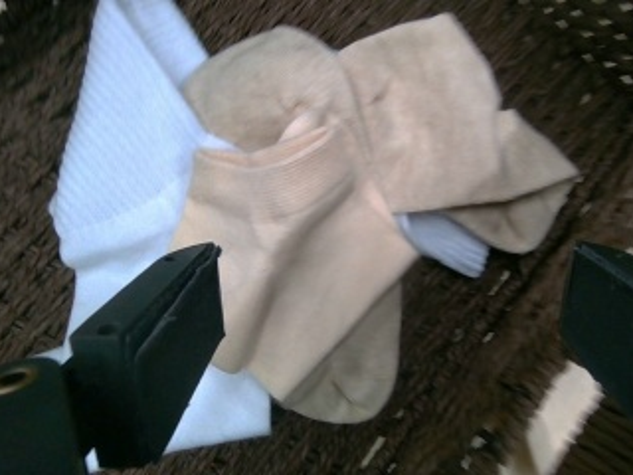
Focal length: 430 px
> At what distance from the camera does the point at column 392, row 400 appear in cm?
approximately 18.8 centimeters
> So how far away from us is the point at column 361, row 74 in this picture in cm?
approximately 18.0 centimeters
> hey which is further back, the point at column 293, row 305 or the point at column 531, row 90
the point at column 531, row 90
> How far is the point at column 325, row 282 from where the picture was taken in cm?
approximately 16.5 centimeters
